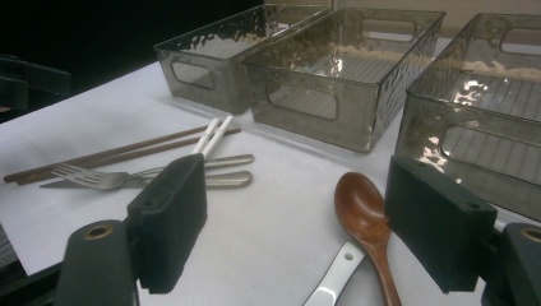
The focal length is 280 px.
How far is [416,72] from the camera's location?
33.7 cm

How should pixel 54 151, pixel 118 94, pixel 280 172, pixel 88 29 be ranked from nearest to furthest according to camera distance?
pixel 280 172, pixel 54 151, pixel 118 94, pixel 88 29

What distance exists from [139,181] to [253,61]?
0.591 feet

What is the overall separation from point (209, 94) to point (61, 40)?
0.369m

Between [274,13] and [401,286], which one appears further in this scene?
[274,13]

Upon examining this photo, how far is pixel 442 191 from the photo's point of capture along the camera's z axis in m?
0.061

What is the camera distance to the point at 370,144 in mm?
272

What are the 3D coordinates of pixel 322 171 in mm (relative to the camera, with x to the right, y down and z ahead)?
(50, 18, 266)

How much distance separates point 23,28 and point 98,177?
40.1 cm

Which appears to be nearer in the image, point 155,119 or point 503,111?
point 503,111

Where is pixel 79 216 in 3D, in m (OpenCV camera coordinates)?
(-0.177, 0.059, 0.255)

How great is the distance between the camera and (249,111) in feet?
1.217

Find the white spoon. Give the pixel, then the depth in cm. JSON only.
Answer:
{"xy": [331, 283], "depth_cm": 16.8}

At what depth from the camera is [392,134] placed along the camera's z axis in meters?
0.298

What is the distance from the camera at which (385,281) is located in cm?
16.7

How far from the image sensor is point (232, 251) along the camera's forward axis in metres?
0.209

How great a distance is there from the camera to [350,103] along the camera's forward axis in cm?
25.1

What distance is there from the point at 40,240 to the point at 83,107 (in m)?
0.271
